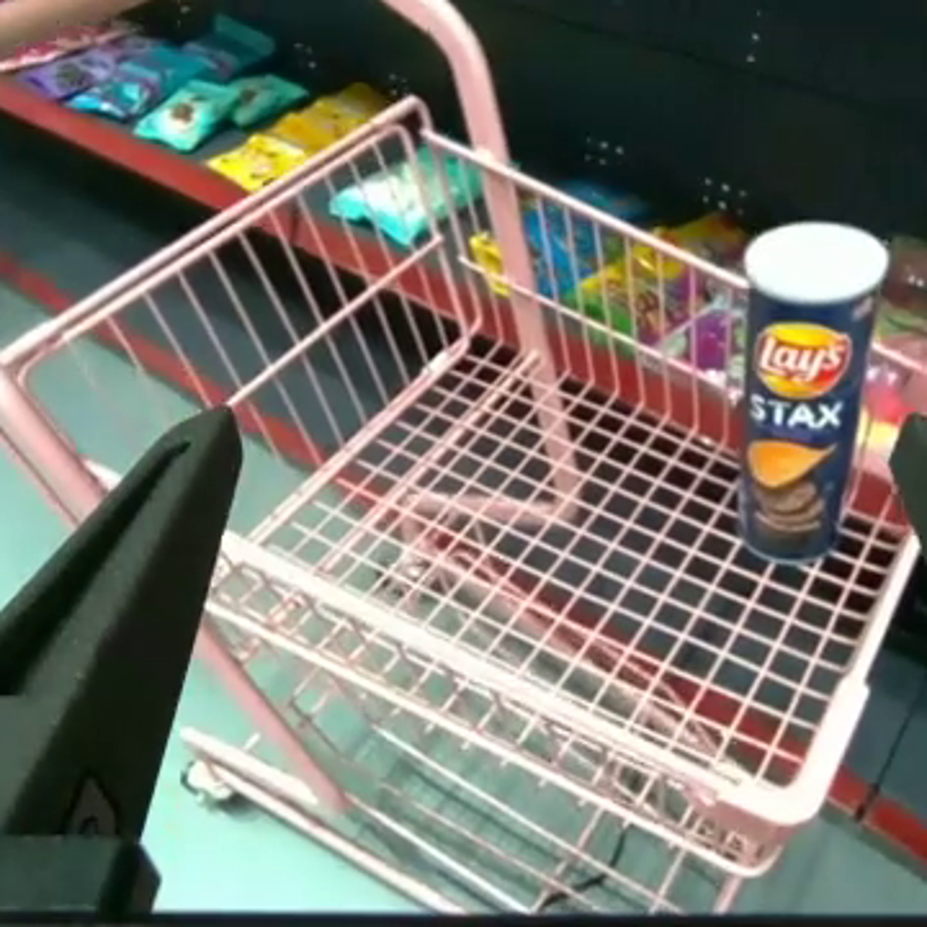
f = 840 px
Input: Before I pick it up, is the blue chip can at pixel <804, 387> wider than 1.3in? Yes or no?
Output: Yes.
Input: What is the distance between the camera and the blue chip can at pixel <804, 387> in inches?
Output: Around 17.5in.
